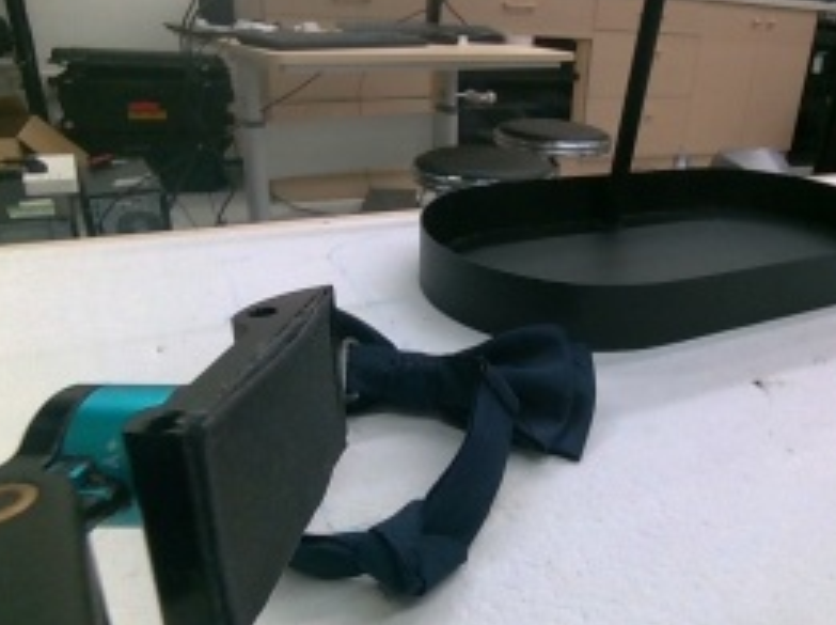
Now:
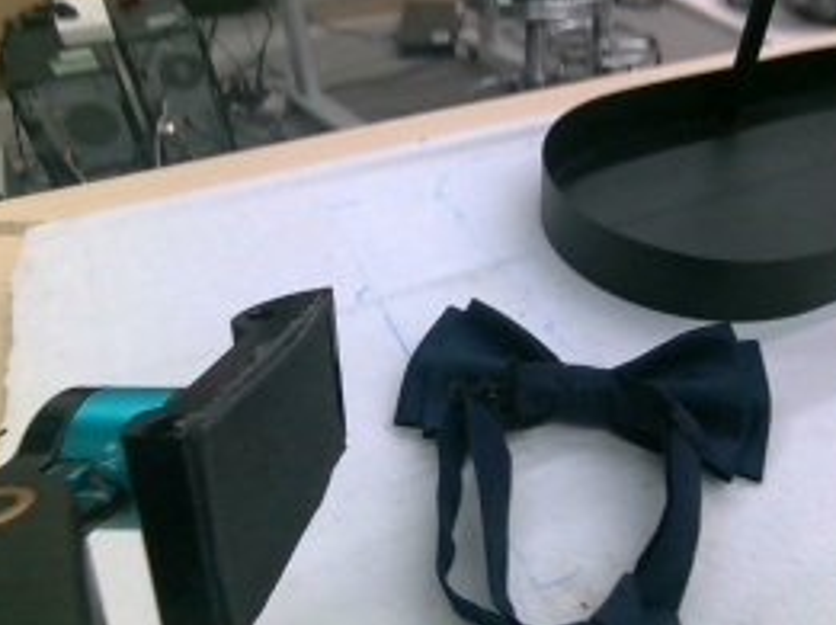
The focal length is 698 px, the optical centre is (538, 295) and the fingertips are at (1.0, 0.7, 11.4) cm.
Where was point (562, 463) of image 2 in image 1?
[387, 440]
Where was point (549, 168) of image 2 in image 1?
[430, 230]
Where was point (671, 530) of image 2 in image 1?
[464, 466]
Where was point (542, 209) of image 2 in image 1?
[421, 266]
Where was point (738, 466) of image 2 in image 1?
[556, 444]
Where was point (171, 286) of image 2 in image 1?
[44, 305]
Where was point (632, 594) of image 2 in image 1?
[417, 517]
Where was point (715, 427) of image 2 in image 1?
[537, 408]
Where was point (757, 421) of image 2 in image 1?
[579, 407]
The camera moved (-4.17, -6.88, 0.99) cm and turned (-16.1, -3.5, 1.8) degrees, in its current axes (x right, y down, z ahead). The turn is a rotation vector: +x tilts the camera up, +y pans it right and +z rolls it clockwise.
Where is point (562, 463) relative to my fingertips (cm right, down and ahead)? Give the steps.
Same point in image 1: (387, 440)
Lens distortion: small
Corrected for the turn = (387, 440) rotated by (16.1, 3.5, -1.8) degrees = (435, 245)
Parallax in y = 245 − 463 = -218 px
Pixels from centre = 245 − 295 = -50 px
Depth = (focal length × move down − pixels from centre × move ahead) ÷ parallax = (698 × (-6.88) − (-50) × 0.99) ÷ (-218) = (-4802.24 − (-49.5)) ÷ (-218) = -4752.74 ÷ (-218) = 21.8 cm
Right of the camera = (x − centre x) × depth ÷ focal length = (562 − 538) × 21.8 ÷ 698 = 0.7 cm
Down from the camera = (y − centre y) × depth ÷ focal length = (463 − 295) × 21.8 ÷ 698 = 5.2 cm
From the fingertips = (right, down, depth) − fingertips = (0.7, 5.2, 21.8) − (1.0, 0.7, 11.4) = (-0.3, 4.5, 10.4) cm
Between the fingers? no
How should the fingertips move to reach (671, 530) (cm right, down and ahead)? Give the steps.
Same point in image 1: (464, 466)
Lens distortion: small
Corrected for the turn = (464, 466) rotated by (16.1, 3.5, -1.8) degrees = (511, 268)
Parallax in y = 268 − 530 = -262 px
Pixels from centre = 268 − 295 = -27 px
Depth = (focal length × move down − pixels from centre × move ahead) ÷ parallax = (698 × (-6.88) − (-27) × 0.99) ÷ (-262) = (-4802.24 − (-26.73)) ÷ (-262) = -4775.51 ÷ (-262) = 18.2 cm
Right of the camera = (x − centre x) × depth ÷ focal length = (671 − 538) × 18.2 ÷ 698 = 3.5 cm
Down from the camera = (y − centre y) × depth ÷ focal length = (530 − 295) × 18.2 ÷ 698 = 6.1 cm
From the fingertips = (right, down, depth) − fingertips = (3.5, 6.1, 18.2) − (1.0, 0.7, 11.4) = (2.5, 5.4, 6.8) cm
Between the fingers? no
